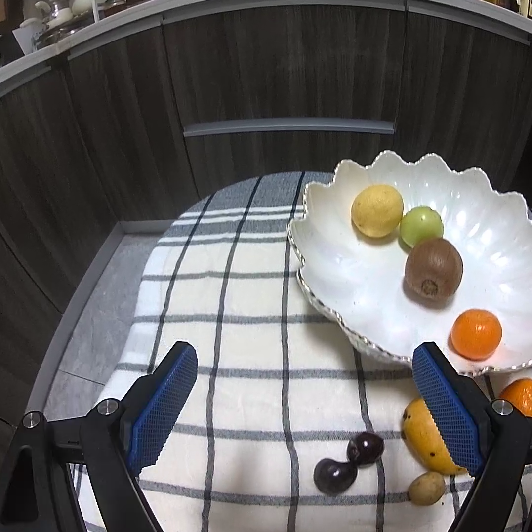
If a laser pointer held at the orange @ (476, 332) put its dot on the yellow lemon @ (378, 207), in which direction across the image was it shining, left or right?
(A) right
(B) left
(B) left
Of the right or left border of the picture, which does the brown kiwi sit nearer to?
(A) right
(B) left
(A) right
